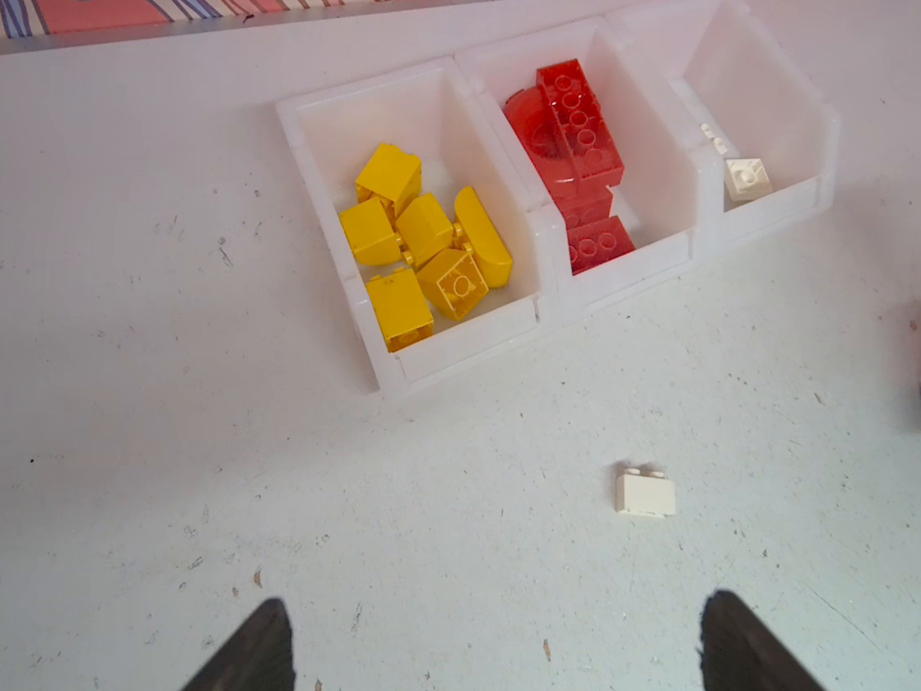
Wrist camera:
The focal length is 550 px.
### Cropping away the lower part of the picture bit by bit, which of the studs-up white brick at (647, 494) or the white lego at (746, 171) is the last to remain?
The white lego.

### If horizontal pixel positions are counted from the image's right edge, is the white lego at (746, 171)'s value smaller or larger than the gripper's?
Smaller.

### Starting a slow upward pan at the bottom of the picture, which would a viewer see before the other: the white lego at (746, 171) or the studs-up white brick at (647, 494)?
The studs-up white brick.

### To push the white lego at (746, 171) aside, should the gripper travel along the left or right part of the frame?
Right.

